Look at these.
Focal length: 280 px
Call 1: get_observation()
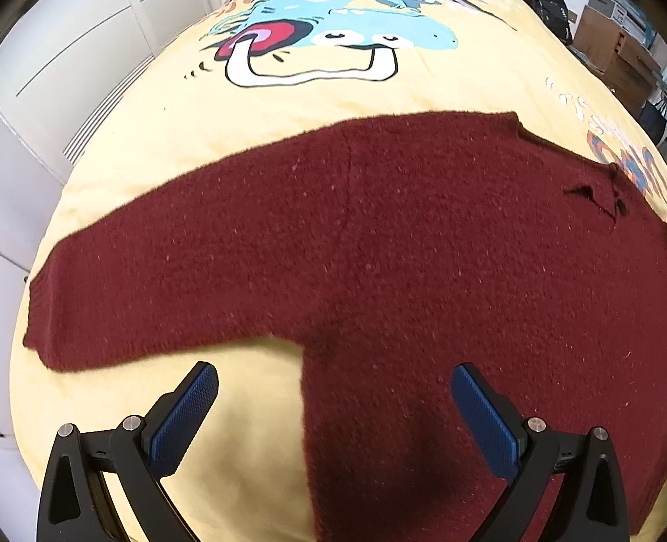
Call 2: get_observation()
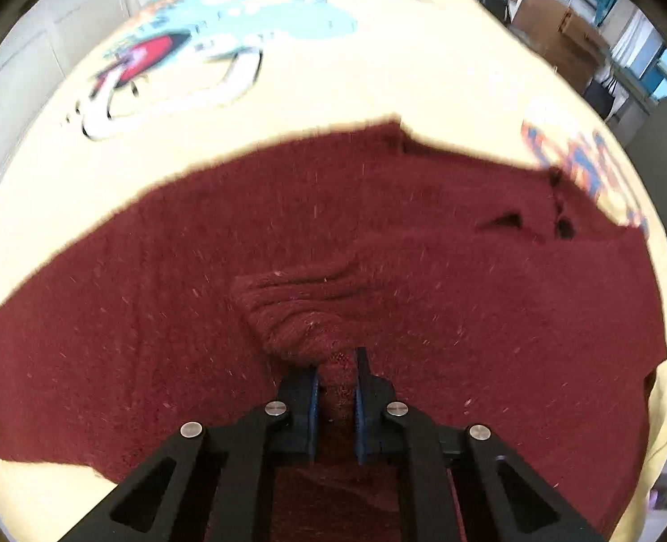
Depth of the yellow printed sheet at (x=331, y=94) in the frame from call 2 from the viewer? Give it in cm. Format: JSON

{"estimate_cm": 21.7}

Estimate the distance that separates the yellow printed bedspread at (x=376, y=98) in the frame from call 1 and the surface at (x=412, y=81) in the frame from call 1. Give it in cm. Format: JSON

{"estimate_cm": 6.7}

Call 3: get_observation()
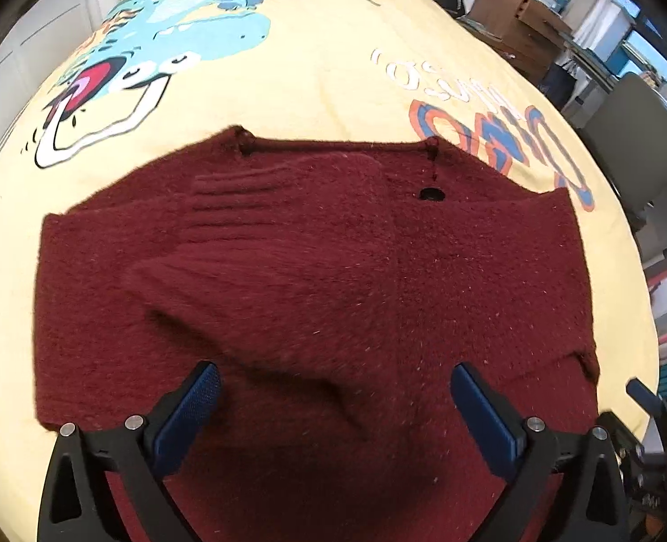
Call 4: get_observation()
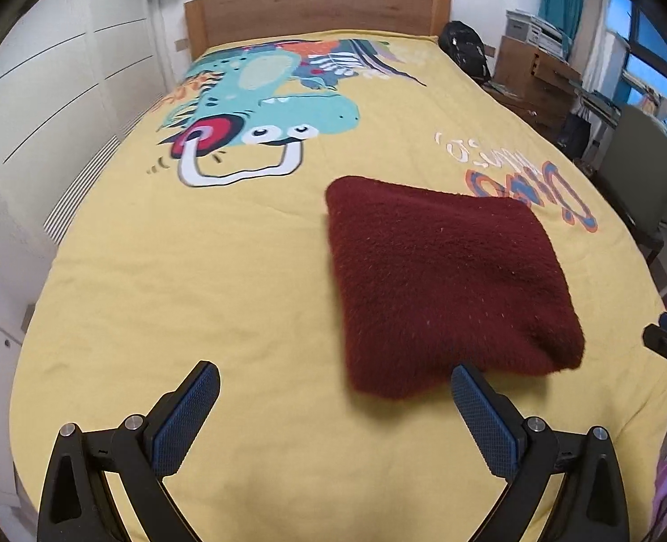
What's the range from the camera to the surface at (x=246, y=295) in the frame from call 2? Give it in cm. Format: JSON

{"estimate_cm": 12.0}

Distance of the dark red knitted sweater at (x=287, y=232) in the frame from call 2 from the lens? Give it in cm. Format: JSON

{"estimate_cm": 13.6}

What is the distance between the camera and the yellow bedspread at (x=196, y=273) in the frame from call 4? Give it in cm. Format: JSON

{"estimate_cm": 30.7}

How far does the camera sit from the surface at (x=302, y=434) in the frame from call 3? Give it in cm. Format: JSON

{"estimate_cm": 13.4}

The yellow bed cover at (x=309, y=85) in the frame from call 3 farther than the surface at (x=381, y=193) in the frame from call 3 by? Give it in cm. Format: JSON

{"estimate_cm": 8.5}

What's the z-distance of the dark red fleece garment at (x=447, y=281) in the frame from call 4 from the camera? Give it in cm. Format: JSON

{"estimate_cm": 22.3}

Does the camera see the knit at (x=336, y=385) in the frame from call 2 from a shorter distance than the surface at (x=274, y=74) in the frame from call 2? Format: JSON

{"estimate": true}

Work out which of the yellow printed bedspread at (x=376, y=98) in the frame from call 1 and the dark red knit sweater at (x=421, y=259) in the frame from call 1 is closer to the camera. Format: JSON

{"estimate": "dark red knit sweater"}

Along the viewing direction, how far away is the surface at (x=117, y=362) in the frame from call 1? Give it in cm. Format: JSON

{"estimate_cm": 16.8}

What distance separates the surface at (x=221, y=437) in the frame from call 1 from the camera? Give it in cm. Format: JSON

{"estimate_cm": 14.6}

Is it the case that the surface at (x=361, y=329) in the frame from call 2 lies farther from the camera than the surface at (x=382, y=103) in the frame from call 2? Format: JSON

{"estimate": false}

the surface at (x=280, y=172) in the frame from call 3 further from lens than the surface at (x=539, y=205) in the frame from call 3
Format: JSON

{"estimate": false}

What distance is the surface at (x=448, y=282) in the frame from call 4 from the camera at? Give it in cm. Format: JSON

{"estimate_cm": 22.3}

